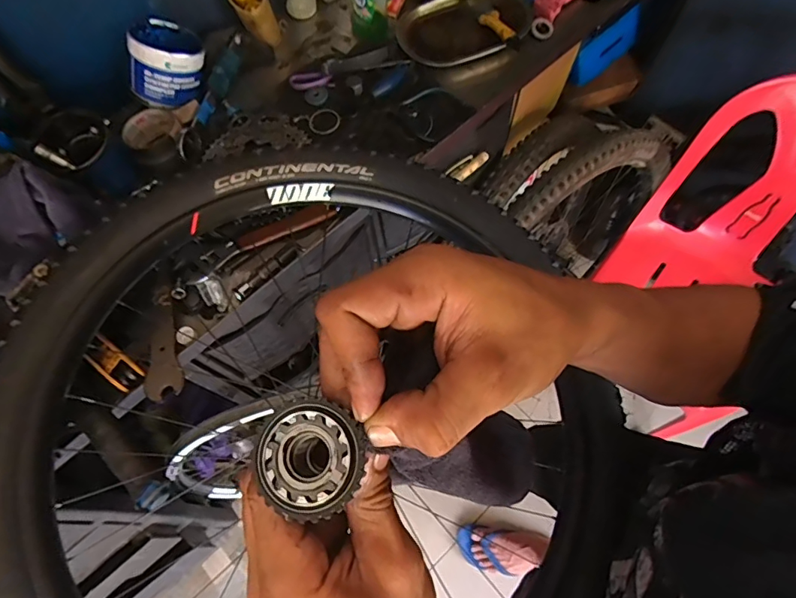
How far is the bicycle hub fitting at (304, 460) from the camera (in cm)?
20.9
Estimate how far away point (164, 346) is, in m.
0.602
